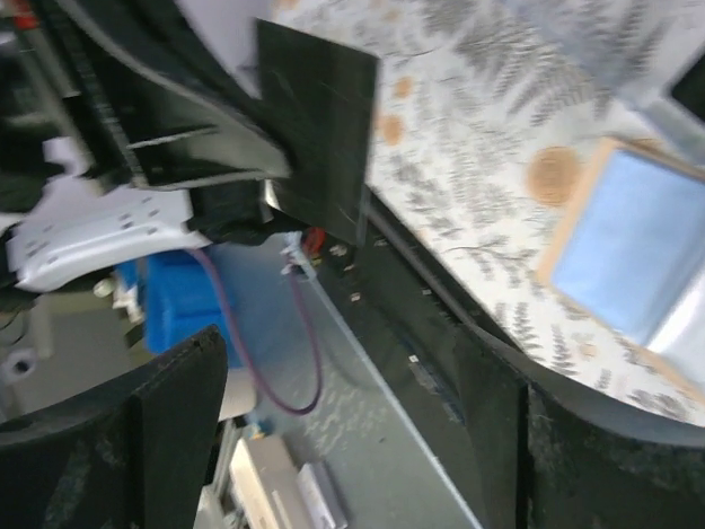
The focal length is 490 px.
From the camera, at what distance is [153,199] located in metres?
0.494

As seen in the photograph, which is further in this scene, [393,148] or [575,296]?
[393,148]

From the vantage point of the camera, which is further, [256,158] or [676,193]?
[676,193]

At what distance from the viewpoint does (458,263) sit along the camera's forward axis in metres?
0.406

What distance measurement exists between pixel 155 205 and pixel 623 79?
41.5 cm

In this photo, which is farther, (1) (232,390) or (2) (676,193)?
(1) (232,390)

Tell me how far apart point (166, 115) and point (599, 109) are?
0.249m

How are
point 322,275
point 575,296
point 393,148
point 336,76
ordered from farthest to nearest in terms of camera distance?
point 322,275
point 393,148
point 575,296
point 336,76

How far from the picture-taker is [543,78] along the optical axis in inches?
12.87

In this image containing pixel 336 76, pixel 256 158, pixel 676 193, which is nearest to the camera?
pixel 336 76

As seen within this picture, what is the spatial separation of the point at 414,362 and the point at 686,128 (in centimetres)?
28.1

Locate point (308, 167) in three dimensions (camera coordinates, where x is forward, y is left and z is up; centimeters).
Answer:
(20.4, 1.8, 4.0)

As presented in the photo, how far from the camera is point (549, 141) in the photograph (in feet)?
1.073

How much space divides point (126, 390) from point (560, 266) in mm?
291

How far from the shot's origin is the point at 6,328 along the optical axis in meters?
0.790

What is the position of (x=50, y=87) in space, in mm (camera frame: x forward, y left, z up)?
(208, 132, 77)

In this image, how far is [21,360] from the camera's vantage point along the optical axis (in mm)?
812

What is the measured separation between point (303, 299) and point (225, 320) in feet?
0.885

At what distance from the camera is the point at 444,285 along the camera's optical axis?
42.3cm

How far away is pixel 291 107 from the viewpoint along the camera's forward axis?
19.1 cm

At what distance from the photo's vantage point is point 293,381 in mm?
684

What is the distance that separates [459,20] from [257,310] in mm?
519

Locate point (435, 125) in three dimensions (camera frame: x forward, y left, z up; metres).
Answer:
(0.411, -0.070, 0.116)
